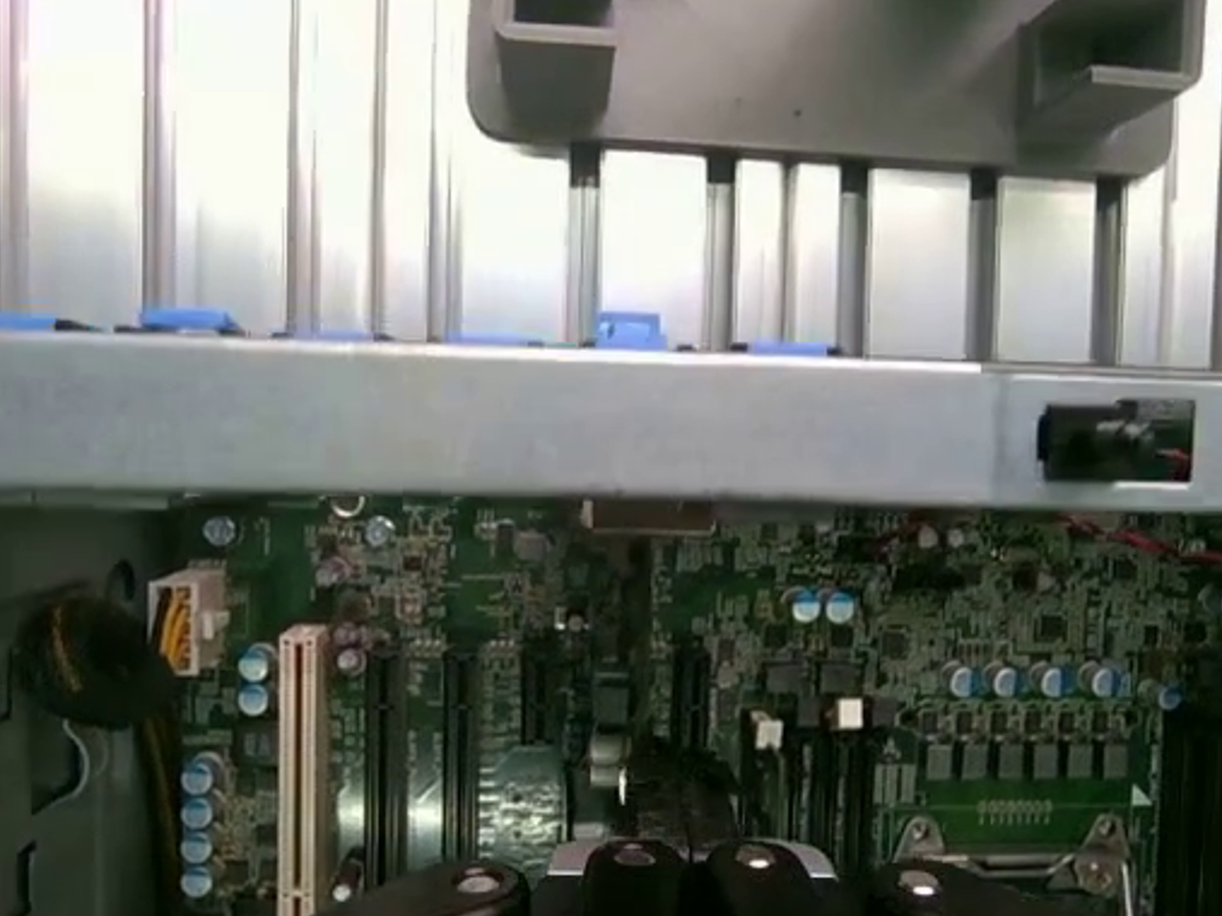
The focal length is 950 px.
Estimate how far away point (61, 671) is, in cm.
18.7
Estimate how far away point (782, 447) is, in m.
0.108
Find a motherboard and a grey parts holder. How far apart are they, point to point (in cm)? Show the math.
Motherboard: pixel (948, 625), depth ≈ 26.6 cm
Grey parts holder: pixel (830, 47), depth ≈ 27.2 cm
Offset in the image plane ≈ 16.9 cm
Depth offset = 27.2 - 26.6 = 0.6 cm
Straight-line distance = √(offset in the image plane² + depth offset²) = √(16.9² + 0.6²) = 16.9 cm
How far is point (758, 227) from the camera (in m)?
0.278
